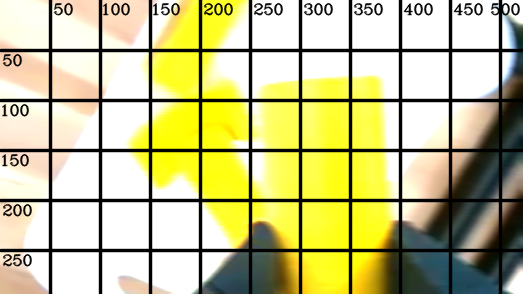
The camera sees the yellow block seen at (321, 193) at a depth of 9.0 cm.
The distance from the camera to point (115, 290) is 20.5 cm.
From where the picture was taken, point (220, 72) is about 25.4 cm away.
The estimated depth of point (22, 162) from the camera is 25.1 cm.
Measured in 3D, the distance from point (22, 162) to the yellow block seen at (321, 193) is 21.4 cm.
